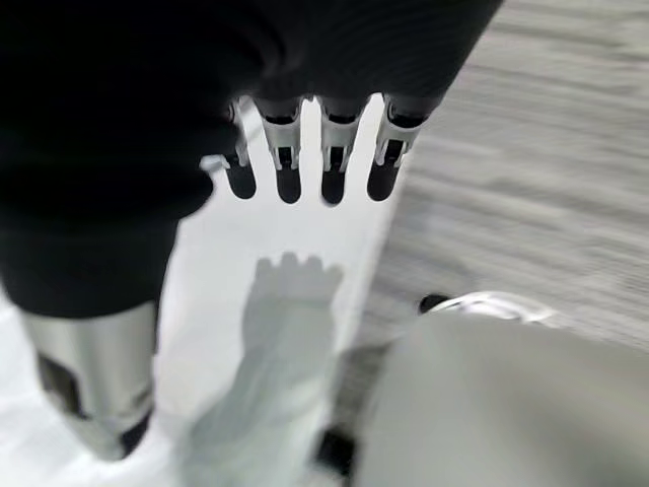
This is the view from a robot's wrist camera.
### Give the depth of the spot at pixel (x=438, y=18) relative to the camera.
I'd say 64mm.

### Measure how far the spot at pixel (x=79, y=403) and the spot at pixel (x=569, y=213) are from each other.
Around 760mm.

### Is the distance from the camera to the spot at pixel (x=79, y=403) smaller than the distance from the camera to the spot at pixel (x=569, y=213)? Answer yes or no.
Yes

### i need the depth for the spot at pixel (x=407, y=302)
Close to 576mm.

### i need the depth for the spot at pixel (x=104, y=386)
62mm or so.

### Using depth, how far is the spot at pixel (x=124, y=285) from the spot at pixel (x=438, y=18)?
~81mm

